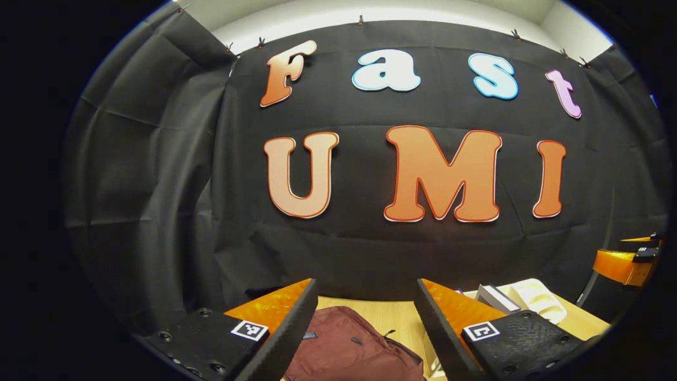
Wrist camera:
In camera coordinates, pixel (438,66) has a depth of 51.9 cm.
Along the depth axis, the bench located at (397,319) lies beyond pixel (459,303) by 45.8 cm.
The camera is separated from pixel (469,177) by 51.7 cm.
